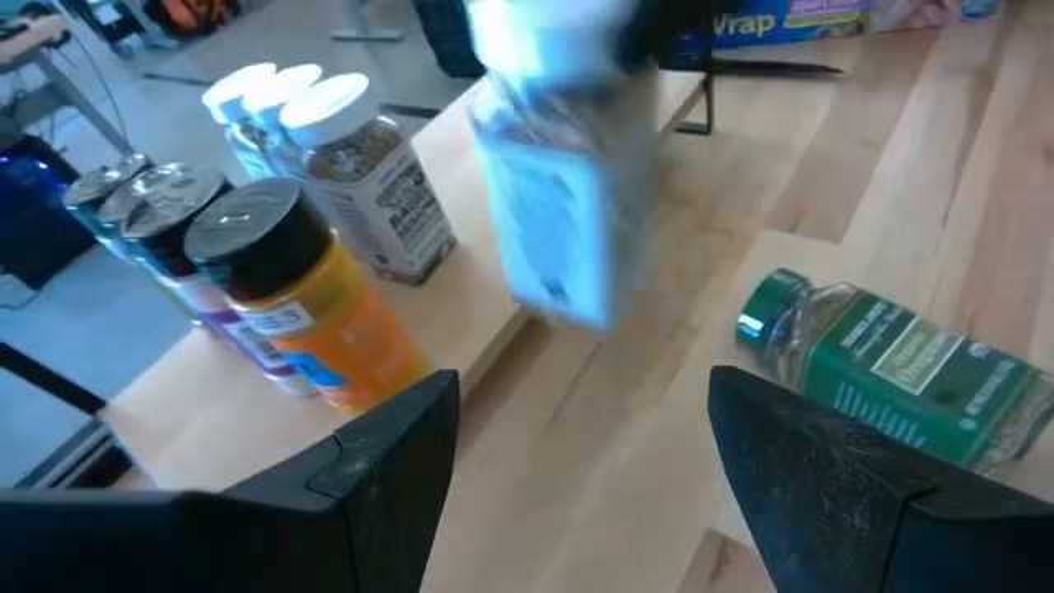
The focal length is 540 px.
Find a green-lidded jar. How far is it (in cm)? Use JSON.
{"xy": [949, 396], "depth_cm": 18.8}
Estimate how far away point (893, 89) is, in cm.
37.7
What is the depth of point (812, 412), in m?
0.082
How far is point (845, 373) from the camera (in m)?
0.209
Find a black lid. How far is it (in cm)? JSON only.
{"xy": [257, 236], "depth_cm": 17.2}
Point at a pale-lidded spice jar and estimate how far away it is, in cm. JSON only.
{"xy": [364, 173], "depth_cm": 25.1}
